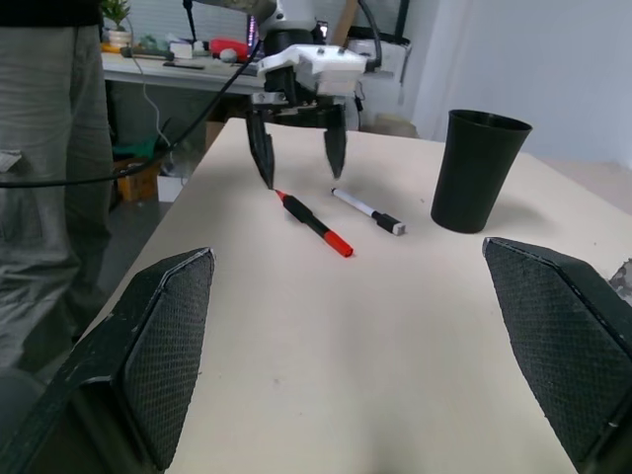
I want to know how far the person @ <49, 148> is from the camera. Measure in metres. It's about 0.717 metres away.
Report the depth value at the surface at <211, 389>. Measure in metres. The depth is 0.210 metres.
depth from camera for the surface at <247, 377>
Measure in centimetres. It's 21.9 centimetres away.
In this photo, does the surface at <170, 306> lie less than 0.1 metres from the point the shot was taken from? yes
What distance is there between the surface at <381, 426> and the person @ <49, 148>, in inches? Close to 30.8 inches.
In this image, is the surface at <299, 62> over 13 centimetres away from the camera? yes
